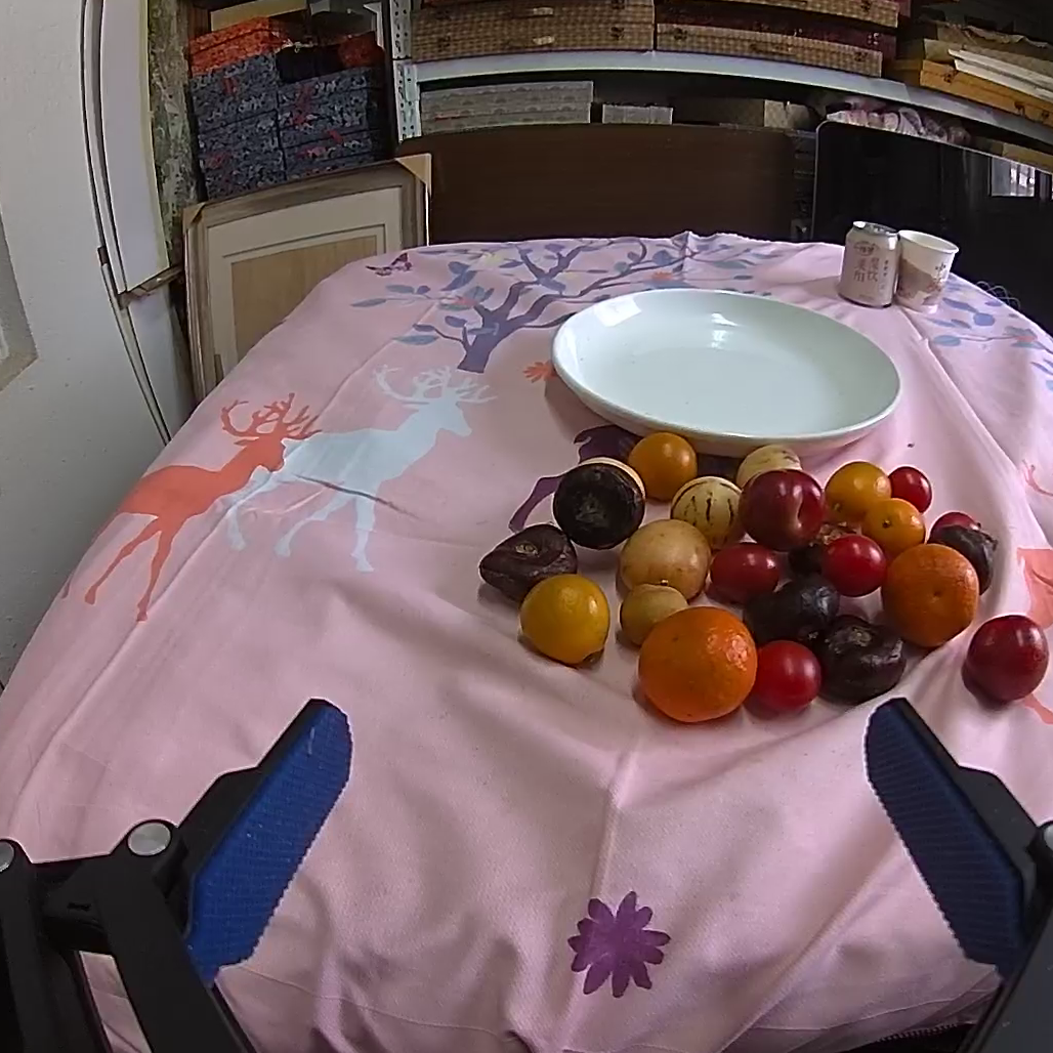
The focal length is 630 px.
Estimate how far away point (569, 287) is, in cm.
65.8
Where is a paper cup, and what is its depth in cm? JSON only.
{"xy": [925, 256], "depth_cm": 59.4}
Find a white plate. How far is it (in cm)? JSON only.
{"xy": [738, 372], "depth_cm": 47.5}
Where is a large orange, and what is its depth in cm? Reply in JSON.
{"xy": [698, 659], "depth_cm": 22.8}
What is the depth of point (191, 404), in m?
1.412
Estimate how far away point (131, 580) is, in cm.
28.3
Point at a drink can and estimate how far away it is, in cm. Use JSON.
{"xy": [869, 275], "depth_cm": 62.1}
